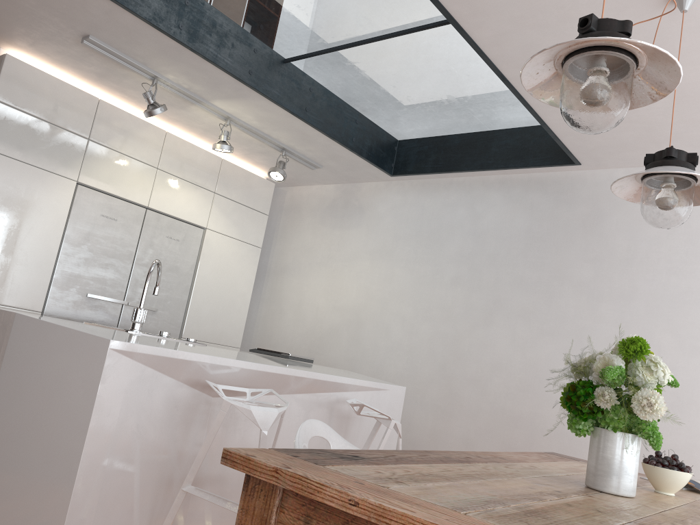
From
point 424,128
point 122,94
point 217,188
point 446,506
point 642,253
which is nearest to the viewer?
point 446,506

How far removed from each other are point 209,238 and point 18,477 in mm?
2889

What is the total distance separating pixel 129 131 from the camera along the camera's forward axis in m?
4.45

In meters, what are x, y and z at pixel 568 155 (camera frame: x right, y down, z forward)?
(1.45, -0.71, 4.04)

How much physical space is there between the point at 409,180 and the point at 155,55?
2.22 metres

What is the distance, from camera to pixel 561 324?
394 cm

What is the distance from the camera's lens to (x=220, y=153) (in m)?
5.23

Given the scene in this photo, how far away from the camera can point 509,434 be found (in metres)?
3.97

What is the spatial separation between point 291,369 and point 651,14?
2256 millimetres

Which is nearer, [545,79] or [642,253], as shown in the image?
[545,79]

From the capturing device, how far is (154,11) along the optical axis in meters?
3.21

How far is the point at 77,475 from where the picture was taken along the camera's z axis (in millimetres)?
2262

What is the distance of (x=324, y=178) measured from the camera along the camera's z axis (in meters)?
5.38

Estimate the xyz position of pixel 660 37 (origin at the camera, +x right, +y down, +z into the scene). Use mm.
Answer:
(1295, -939, 2533)

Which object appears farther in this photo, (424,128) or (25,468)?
(424,128)

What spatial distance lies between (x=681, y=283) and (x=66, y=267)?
3922 millimetres

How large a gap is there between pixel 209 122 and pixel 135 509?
9.49ft

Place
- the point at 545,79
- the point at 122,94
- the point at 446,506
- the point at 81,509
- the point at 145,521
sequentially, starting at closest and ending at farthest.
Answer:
the point at 446,506 → the point at 545,79 → the point at 81,509 → the point at 145,521 → the point at 122,94

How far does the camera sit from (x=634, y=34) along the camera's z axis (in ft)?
8.36

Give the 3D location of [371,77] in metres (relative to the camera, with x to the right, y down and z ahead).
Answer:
(0.14, -1.22, 4.00)

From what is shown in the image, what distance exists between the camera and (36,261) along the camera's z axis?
398 centimetres

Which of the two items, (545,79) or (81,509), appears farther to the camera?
(81,509)

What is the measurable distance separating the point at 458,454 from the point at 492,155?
2.93 metres
